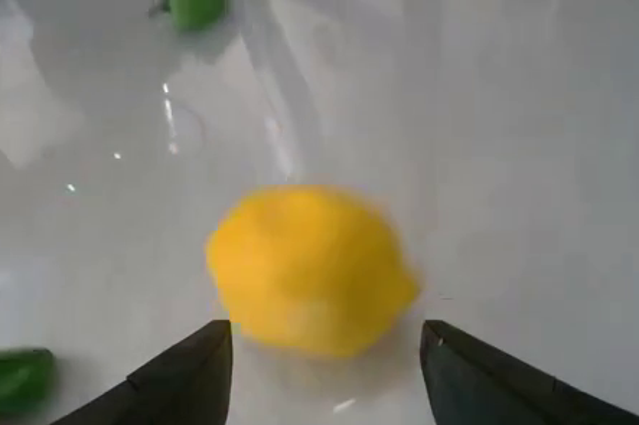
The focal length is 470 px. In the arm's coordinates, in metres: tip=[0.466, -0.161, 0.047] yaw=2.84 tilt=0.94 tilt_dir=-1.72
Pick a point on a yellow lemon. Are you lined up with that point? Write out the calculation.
Yellow lemon: at (312, 270)
Spot straight below the gripper: (356, 406)
Error right in the picture ≈ -0.005 m
Error up in the picture ≈ 0.024 m
Picture right, in the arm's axes = (cos(yaw), sin(yaw)) = (cos(2.84), sin(2.84)) = (-0.955, 0.297)
Picture up, in the arm's axes = (-sin(yaw), cos(yaw)) = (-0.297, -0.955)
Move = error right * picture right + error up * picture up = -0.005 * (-0.955, 0.297) + 0.024 * (-0.297, -0.955) = (-0.002, -0.024) m
New position = tip + move = (0.466, -0.161) + (-0.002, -0.024) = (0.464, -0.185) m
Length of the move = sqrt((-0.002)^2 + (-0.024)^2) = 0.024 m
Lined up (within 0.02 m)? 0.024 >= 0.02, so no
